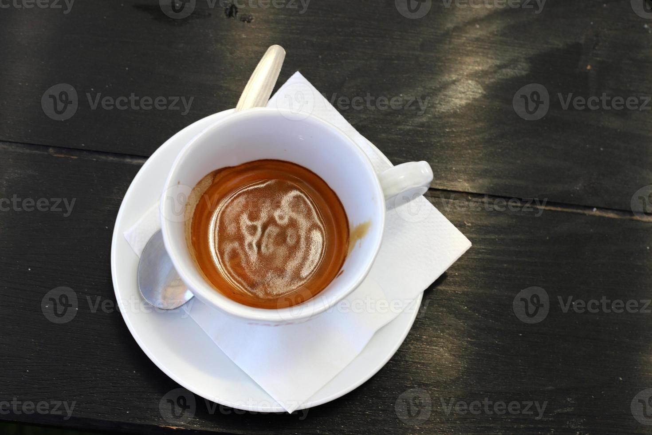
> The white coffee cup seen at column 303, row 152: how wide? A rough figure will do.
To grasp the white coffee cup seen at column 303, row 152, the gripper must open about 0.08 m.
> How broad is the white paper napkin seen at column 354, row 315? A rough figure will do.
Side to side, the width of the white paper napkin seen at column 354, row 315 is about 0.10 m.
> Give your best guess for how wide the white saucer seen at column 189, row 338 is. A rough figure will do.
To fit around the white saucer seen at column 189, row 338, the fingers should spread 0.12 m.
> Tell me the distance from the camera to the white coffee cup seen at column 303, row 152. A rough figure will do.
The depth at the white coffee cup seen at column 303, row 152 is 0.26 m.
